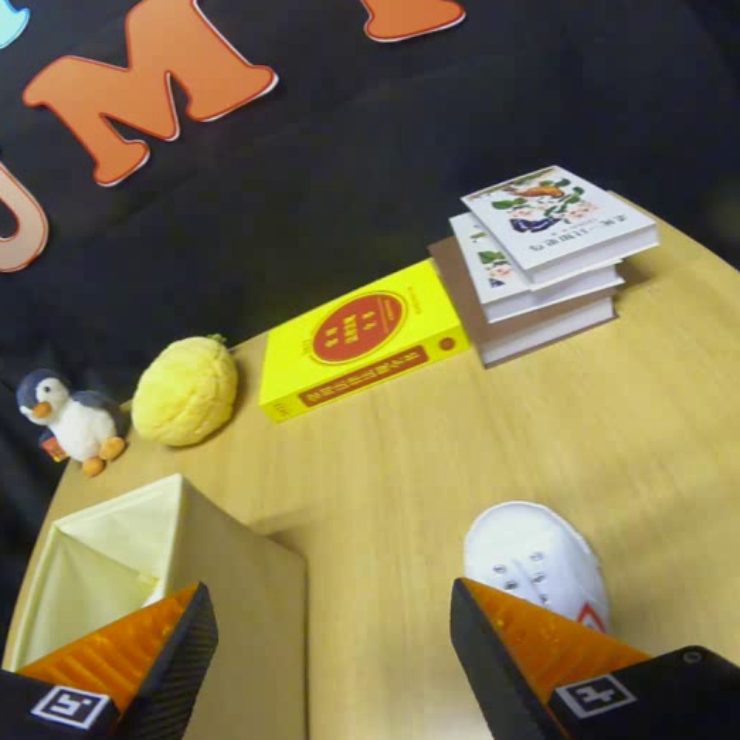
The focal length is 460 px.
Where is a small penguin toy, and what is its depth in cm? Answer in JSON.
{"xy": [74, 417], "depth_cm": 74.1}
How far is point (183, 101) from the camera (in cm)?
57.5
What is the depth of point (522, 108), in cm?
54.6
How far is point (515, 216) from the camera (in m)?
0.50
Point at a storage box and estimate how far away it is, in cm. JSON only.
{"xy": [149, 542], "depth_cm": 39.4}
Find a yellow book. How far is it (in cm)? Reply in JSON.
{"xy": [383, 329], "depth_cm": 56.9}
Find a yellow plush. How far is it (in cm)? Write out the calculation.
Pixel: (187, 382)
Opposite edges: (136, 391), (236, 391)
Apparent size = 236 - 136 = 100 px
True size ≈ 14.3 cm
Distance from the camera = focal length * true size / apparent size = 460 * 14.3 / 100 = 65.8 cm
